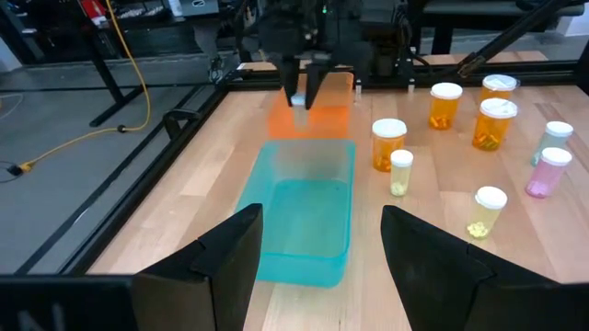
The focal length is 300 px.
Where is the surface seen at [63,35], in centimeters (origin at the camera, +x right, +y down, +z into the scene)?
(-163.0, -93.1, 205.9)

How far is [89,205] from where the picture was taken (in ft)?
5.70

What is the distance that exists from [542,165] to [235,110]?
0.53 metres

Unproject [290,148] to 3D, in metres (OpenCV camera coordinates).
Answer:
(-0.010, -0.028, 0.423)

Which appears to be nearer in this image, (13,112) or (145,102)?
(145,102)

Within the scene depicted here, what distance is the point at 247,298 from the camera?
88 mm

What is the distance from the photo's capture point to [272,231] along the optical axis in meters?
0.38

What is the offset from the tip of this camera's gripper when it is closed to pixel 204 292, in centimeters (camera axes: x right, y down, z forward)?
(-2.9, 0.6, -5.0)

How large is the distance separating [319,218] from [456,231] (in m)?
0.16

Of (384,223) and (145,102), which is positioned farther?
(145,102)

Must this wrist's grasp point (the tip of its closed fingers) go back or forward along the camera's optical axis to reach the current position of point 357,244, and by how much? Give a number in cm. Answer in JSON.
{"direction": "forward", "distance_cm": 24.4}

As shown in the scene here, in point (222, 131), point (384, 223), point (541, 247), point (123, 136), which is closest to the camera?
point (384, 223)

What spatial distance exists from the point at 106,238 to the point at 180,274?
414 millimetres

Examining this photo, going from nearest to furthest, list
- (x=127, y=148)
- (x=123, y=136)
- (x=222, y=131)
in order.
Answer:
(x=222, y=131) → (x=127, y=148) → (x=123, y=136)

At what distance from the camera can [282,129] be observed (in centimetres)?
45.9

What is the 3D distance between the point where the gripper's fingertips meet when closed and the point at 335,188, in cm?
31.9

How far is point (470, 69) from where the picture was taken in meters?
0.58

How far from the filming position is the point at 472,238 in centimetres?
34.0

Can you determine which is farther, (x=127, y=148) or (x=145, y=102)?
(x=145, y=102)

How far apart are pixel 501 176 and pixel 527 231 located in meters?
0.09

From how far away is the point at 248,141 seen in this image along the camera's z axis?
549mm

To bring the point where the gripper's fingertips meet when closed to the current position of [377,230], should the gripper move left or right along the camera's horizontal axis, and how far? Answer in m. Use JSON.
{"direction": "right", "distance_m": 0.089}

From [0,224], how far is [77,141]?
2.755ft

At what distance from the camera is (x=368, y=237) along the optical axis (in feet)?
1.18

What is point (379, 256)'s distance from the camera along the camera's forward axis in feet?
1.11

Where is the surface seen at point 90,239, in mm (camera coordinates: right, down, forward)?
(-270, 93, 386)

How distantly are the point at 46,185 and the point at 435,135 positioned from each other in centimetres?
242.8
